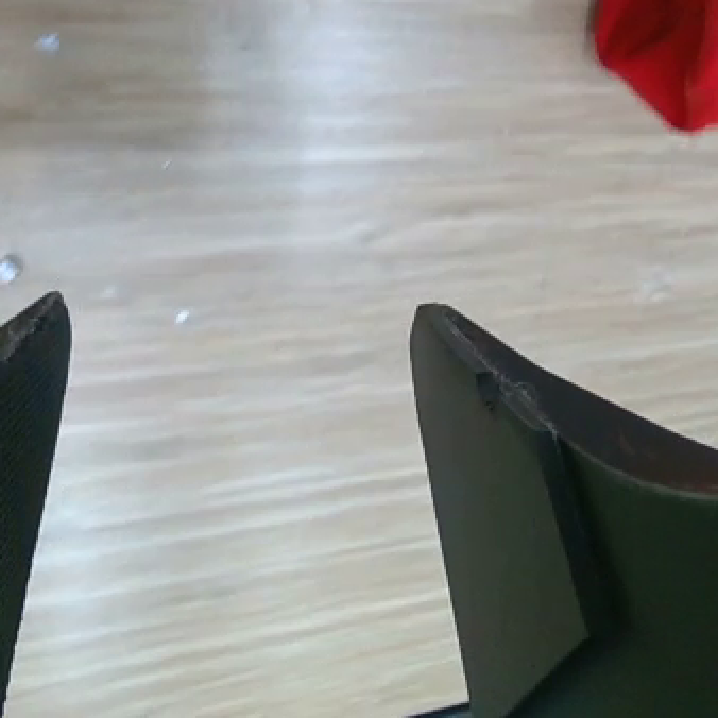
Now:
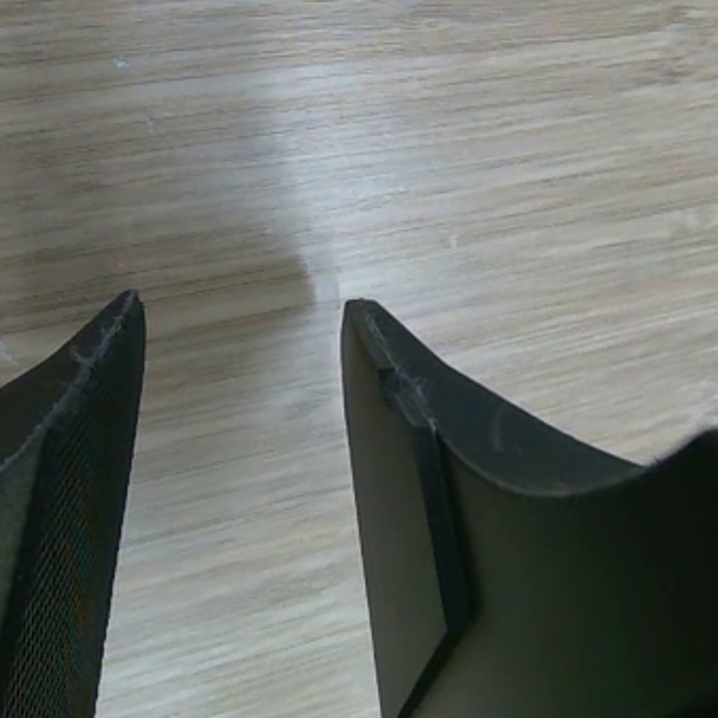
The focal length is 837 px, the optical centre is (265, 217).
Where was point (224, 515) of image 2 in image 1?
[296, 304]
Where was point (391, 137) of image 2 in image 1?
[481, 43]
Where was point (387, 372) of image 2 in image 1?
on the gripper
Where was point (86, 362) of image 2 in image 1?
on the gripper
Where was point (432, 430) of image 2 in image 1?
on the gripper
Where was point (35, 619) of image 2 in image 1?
on the gripper
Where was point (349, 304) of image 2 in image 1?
on the gripper
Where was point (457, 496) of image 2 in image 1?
on the gripper
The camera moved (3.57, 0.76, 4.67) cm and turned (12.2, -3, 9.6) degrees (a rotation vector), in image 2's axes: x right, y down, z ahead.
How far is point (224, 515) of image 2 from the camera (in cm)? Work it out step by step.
Same point in image 1: (296, 304)
Lens distortion: small
Corrected for the turn = (296, 304) rotated by (-12.2, 3, -9.6) degrees = (373, 480)
Parallax in x = 373 - 224 = 149 px
Pixels from centre = 373 - 265 = 108 px
Depth = (focal length * move right - pixels from centre * move ahead) / parallax = (837 * 3.57 - 108 * 4.67) / 149 = (2988.09 - 504.36) / 149 = 2483.73 / 149 = 16.7 cm
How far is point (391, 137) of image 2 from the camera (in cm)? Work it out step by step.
Same point in image 1: (481, 43)
Lens distortion: small
Corrected for the turn = (481, 43) rotated by (-12.2, 3, -9.6) degrees = (505, 185)
Parallax in x = 505 - 391 = 114 px
Pixels from centre = 505 - 265 = 240 px
Depth = (focal length * move right - pixels from centre * move ahead) / parallax = (837 * 3.57 - 240 * 4.67) / 114 = (2988.09 - 1120.8) / 114 = 1867.29 / 114 = 16.4 cm
